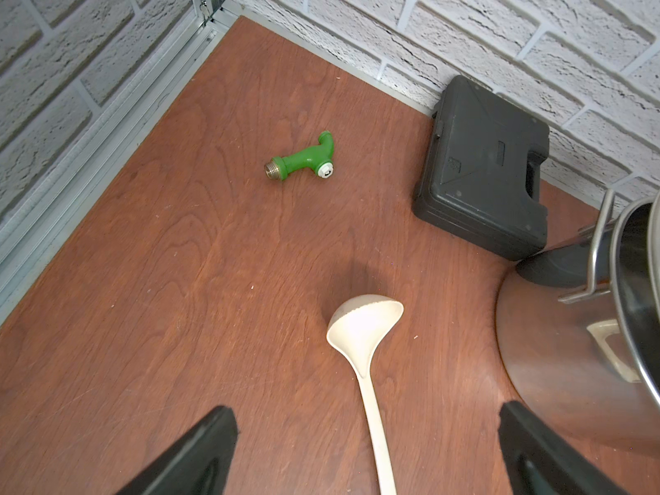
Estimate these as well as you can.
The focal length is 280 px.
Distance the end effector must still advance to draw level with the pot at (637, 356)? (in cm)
To be level with the pot at (637, 356), the gripper must still advance 9.9 cm.
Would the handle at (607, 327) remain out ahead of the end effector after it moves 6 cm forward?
yes
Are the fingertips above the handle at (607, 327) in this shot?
No.
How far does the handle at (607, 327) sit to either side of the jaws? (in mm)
The left-right offset of the handle at (607, 327) with respect to the end effector is 209 mm to the right.
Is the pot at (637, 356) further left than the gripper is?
no
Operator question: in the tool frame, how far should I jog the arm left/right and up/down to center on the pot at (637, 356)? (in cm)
The sideways and vertical offset from the gripper's axis to the pot at (637, 356) is 21.2 cm to the right and 7.8 cm down.
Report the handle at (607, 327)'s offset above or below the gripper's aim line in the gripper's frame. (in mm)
For the arm to point straight at the handle at (607, 327), its up/down shift in the end effector's frame is 75 mm down.
